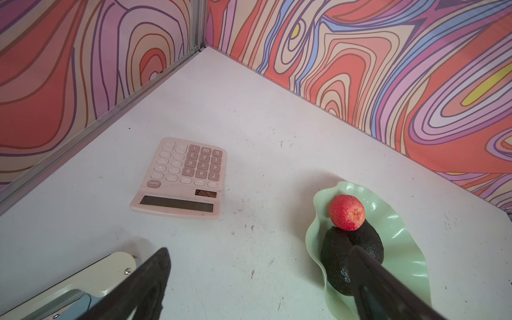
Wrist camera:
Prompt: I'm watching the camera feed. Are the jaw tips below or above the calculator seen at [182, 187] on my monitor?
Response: below

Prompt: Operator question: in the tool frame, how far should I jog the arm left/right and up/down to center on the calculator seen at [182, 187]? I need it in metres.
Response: left by 0.116 m and down by 0.079 m

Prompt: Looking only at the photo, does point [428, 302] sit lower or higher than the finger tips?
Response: lower

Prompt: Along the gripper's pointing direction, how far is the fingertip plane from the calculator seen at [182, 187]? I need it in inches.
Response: 6.9 in

